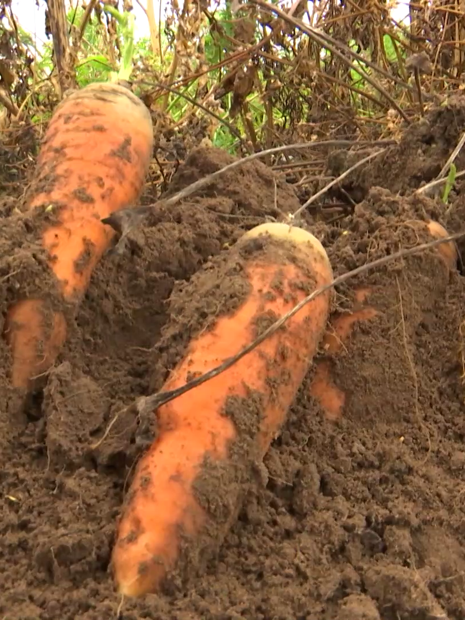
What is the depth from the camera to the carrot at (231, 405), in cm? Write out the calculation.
Edge pixels: (303, 229), (132, 597)
Physical span parallel to the image plane ≈ 17.8 cm
Span in the image = √((303 − 132)² + (597 − 229)²) = 406 px
Focal length ≈ 950 px
Distance from the camera = focal length × physical span / span in the image = 950 × 17.8 / 406 = 41.7 cm
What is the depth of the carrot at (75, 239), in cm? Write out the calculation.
Edge pixels: (121, 84), (19, 391)
Physical span parallel to the image plane ≈ 16.1 cm
Span in the image = √((121 − 19)² + (391 − 84)²) = 324 px
Distance from the camera = focal length × physical span / span in the image = 950 × 16.1 / 324 = 47.2 cm
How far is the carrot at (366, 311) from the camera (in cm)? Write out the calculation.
Edge pixels: (445, 229), (312, 395)
Physical span parallel to the image plane ≈ 10.3 cm
Span in the image = √((445 − 312)² + (395 − 229)²) = 213 px
Distance from the camera = focal length × physical span / span in the image = 950 × 10.3 / 213 = 45.9 cm
